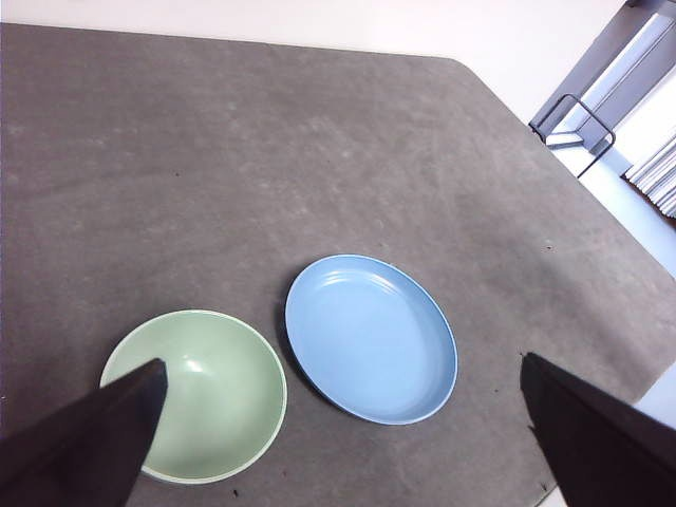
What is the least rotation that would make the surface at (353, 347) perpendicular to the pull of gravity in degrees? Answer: 2
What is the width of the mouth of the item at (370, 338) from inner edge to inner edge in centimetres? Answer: 18.9
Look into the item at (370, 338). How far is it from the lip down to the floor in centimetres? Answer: 1.8
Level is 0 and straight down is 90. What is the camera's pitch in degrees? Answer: 44
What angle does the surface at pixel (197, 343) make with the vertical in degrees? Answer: 28
